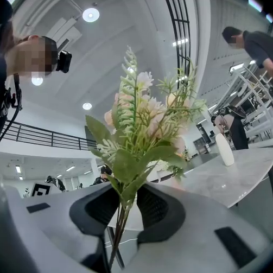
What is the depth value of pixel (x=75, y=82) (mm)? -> That's 3166 mm.
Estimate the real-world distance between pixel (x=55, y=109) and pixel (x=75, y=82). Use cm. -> I'd say 214.4 cm.
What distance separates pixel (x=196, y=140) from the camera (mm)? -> Somewhere near 4810 mm.
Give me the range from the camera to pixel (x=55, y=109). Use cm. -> That's 355.3 cm.
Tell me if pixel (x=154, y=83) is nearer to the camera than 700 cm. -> yep
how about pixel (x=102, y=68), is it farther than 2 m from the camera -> yep
